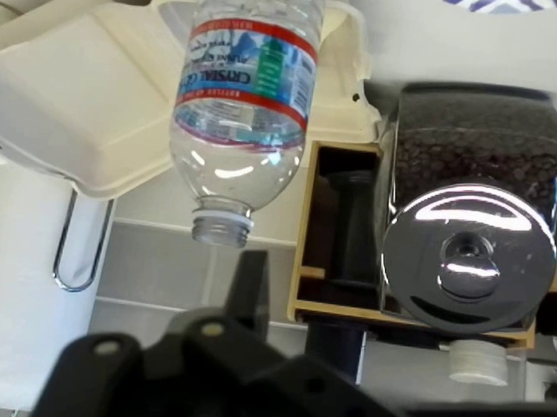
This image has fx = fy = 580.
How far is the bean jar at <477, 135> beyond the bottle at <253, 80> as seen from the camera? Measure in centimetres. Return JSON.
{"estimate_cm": 17.7}
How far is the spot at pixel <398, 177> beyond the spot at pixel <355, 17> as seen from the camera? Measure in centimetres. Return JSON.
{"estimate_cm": 7.7}
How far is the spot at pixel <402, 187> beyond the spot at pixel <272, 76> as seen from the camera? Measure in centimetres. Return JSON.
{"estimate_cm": 18.7}
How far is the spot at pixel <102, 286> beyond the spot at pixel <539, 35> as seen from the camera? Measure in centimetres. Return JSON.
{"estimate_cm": 34.6}
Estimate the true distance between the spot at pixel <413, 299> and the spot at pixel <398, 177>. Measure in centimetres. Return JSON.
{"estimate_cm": 9.5}
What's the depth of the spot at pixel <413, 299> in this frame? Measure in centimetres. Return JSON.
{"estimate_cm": 44.8}
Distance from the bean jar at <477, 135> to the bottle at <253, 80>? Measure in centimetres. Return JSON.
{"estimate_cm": 23.9}
